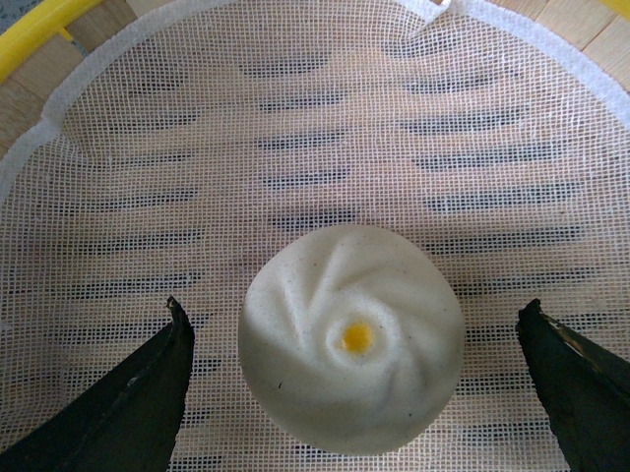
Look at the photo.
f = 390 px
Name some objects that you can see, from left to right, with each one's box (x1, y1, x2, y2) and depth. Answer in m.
white mesh cloth: [0, 0, 630, 472], 0.128 m
yellow basket: [0, 0, 630, 156], 0.101 m
white steamed bun: [238, 225, 465, 455], 0.081 m

